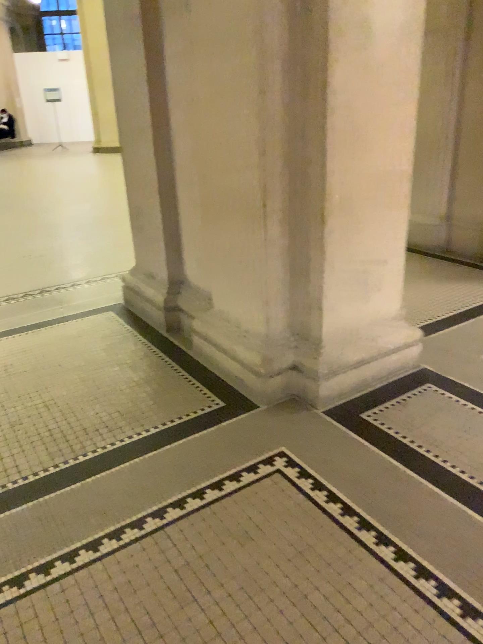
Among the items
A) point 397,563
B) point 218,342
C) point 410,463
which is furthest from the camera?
point 218,342

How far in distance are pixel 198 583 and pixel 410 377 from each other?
61.9 inches

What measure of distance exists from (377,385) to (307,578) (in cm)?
124

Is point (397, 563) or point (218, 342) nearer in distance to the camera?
point (397, 563)

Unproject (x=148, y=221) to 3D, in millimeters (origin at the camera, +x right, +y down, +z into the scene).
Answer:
(-571, -581, 3303)

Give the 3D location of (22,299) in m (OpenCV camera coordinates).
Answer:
(-1.65, -0.12, 4.03)

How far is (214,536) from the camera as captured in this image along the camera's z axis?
1774 millimetres

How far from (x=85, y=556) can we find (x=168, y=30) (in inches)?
93.9

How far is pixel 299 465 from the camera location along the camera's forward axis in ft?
6.87

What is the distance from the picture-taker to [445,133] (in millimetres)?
4430

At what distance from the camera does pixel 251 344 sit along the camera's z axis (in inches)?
101

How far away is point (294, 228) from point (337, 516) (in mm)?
1242

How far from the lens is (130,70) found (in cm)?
296

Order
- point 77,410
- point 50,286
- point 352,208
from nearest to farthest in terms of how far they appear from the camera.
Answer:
1. point 352,208
2. point 77,410
3. point 50,286

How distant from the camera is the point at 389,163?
2434 millimetres

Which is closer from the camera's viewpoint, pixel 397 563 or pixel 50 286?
pixel 397 563

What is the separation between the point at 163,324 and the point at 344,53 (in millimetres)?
1874

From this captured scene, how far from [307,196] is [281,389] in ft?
2.98

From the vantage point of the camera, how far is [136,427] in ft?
7.86

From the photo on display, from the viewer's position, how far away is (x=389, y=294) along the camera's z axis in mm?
2709

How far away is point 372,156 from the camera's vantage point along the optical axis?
7.71 ft

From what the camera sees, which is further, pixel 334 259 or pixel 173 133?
pixel 173 133

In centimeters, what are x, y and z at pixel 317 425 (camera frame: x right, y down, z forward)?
(34, 49, 237)
